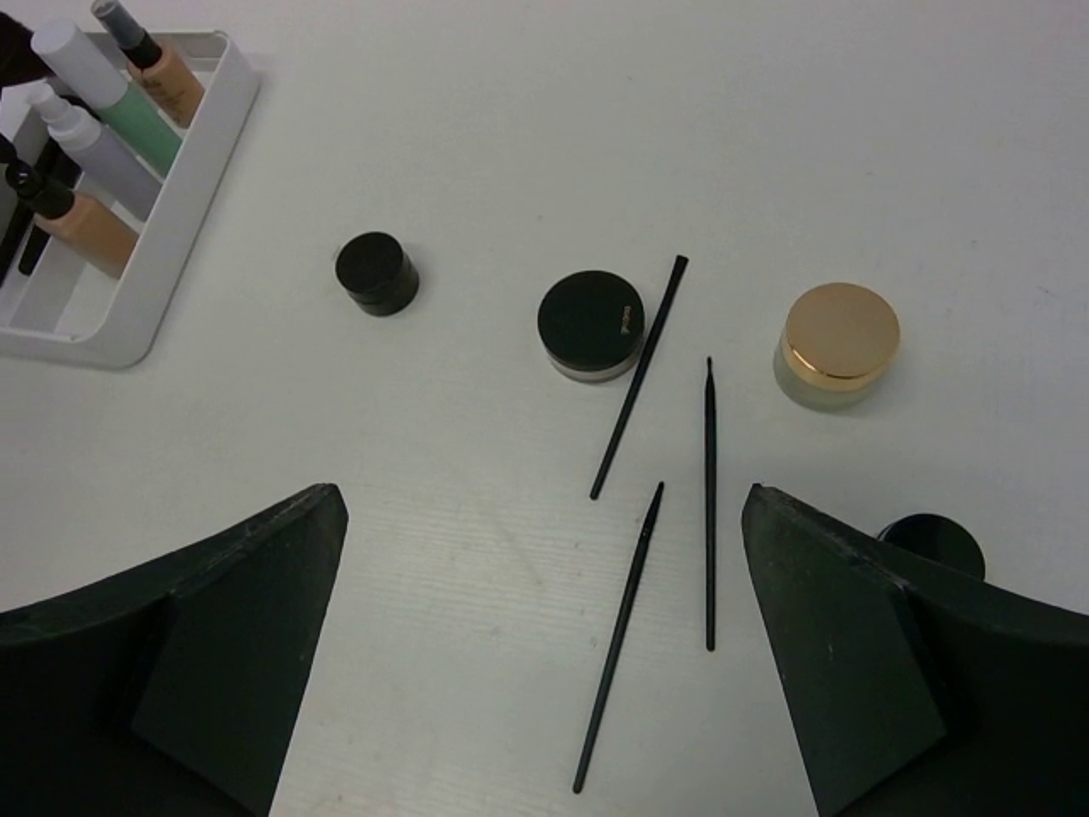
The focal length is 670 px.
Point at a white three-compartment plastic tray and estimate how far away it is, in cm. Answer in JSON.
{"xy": [65, 314], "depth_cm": 47.8}
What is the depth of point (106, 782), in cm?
7.2
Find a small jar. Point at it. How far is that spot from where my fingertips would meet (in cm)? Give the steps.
Where the fingertips would meet: at (538, 500), depth ≈ 14.9 cm
Small jar: at (841, 332), depth ≈ 33.7 cm
Forward = object depth − fingertip depth = 33.7 − 14.9 = 18.8 cm
Right of the fingertips ≈ 15.3 cm
Down from the fingertips ≈ -5.8 cm
Distance = √(forward² + right² + down²) = √(18.8² + 15.3² + (-5.8)²) = 24.9 cm
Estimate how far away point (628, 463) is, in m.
0.377
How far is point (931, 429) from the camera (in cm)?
35.6
